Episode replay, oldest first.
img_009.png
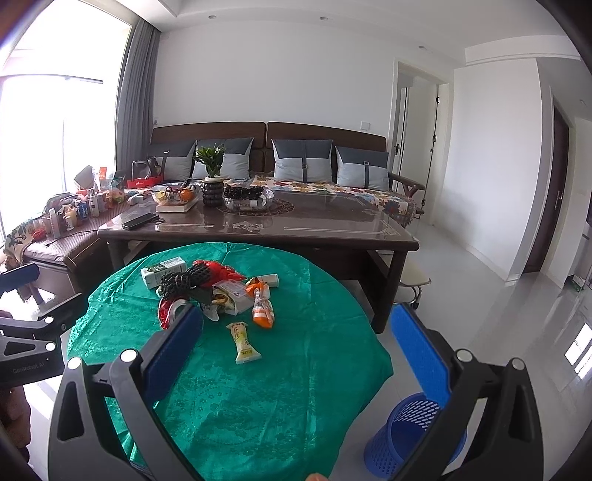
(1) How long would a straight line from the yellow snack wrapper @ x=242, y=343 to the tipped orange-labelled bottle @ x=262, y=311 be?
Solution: ~0.08 m
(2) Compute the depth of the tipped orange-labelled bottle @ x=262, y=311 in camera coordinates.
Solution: ~0.41 m
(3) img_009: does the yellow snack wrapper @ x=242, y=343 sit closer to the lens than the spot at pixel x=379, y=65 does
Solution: yes
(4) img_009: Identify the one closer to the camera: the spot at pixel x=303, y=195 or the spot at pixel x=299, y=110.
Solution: the spot at pixel x=303, y=195
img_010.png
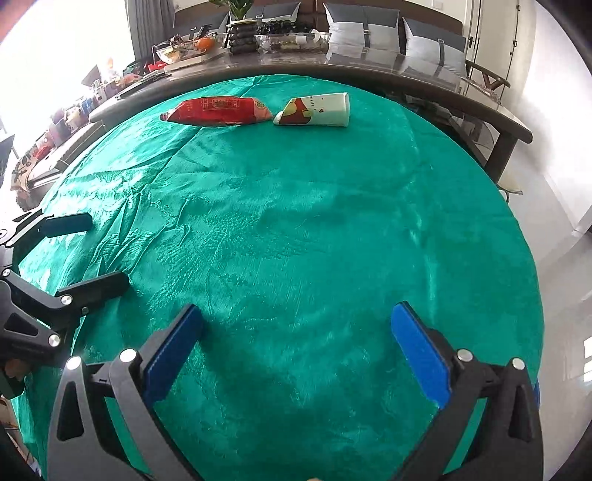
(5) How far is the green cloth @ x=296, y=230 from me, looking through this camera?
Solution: ~0.14 m
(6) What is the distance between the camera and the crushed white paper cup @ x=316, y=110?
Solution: ~0.20 m
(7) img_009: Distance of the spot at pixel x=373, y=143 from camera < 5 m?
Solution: yes
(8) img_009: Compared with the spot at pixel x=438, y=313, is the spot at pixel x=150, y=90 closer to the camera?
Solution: no
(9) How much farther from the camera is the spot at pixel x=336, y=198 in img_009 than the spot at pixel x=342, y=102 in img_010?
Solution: 1.10 m
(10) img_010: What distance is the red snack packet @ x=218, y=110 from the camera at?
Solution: ~0.20 m
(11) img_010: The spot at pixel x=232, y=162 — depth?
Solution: ~0.19 m
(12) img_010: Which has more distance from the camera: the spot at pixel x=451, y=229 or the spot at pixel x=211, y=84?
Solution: the spot at pixel x=211, y=84
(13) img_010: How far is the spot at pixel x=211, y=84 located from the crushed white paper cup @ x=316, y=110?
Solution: ~0.33 m
